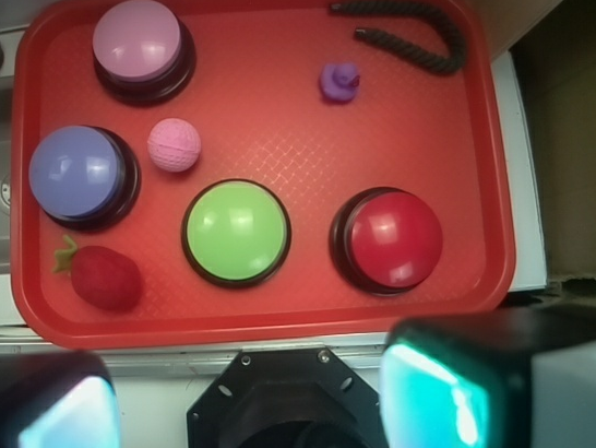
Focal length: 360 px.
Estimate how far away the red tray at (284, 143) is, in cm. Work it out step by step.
Actual span ≈ 41.8 cm
Edge pixels: (12, 175), (502, 146)
Span in the image = sqrt((502 - 12)^2 + (175 - 146)^2) = 491 px
Distance = focal length * actual span / span in the image = 360 * 41.8 / 491 = 30.6 cm
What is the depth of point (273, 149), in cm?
30.4
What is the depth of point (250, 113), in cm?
30.6
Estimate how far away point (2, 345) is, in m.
0.306
